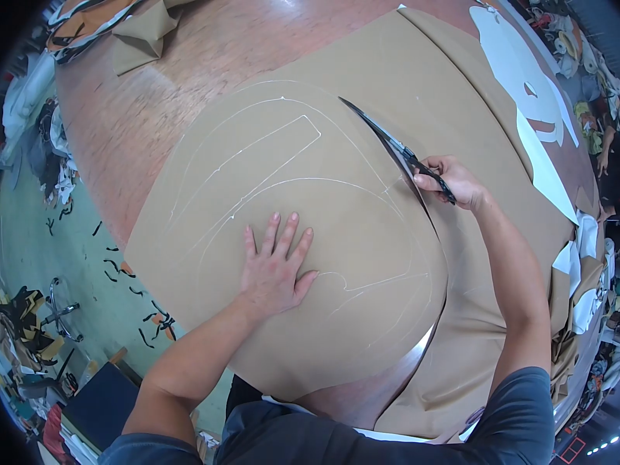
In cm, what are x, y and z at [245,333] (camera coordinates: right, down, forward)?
(-10.6, 16.1, 34.9)

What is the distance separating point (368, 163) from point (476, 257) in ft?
1.126

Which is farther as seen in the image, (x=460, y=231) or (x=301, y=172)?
(x=460, y=231)

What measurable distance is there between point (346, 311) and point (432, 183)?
0.950ft

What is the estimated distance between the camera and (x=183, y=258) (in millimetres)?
402

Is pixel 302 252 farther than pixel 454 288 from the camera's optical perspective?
No

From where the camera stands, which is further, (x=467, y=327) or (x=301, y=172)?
(x=467, y=327)

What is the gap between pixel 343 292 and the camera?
446mm

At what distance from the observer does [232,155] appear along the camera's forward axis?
400mm

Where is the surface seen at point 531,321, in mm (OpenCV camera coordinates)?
(297, 121, 200)

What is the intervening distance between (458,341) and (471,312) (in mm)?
83

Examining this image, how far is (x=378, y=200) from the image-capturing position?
44.0 centimetres

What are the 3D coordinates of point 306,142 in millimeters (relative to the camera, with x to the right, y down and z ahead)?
(-8, -164, 416)

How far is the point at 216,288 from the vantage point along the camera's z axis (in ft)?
1.374

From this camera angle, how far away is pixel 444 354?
18.87 inches

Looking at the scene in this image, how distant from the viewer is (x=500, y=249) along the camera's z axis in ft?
0.909

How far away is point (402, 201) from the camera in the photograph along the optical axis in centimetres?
44.8

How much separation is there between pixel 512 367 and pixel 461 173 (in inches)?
12.21

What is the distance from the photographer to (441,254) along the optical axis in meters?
0.462

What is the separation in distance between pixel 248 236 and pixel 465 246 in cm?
47.2

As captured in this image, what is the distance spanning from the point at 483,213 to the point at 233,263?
445 millimetres
